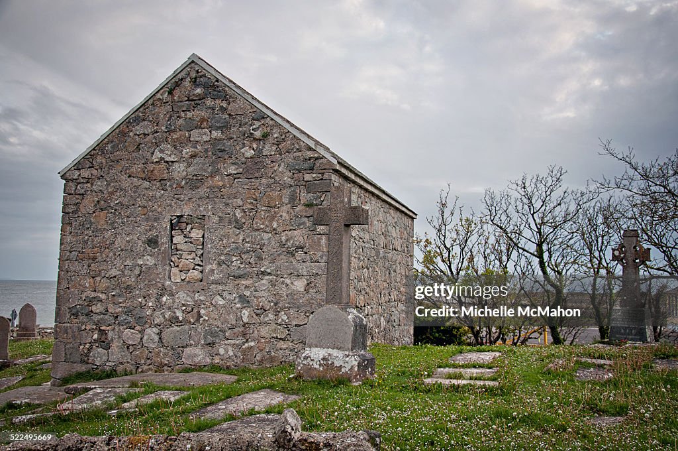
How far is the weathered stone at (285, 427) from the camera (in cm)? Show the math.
Edges: (297, 413), (278, 448)
Actual size ≈ 30.5 cm
Apparent size = √((297 - 278)² + (448 - 413)²) = 40 px
Focal length ≈ 530 px
Distance from the camera = focal length × actual size / apparent size = 530 × 30.5 / 40 = 404.1 cm
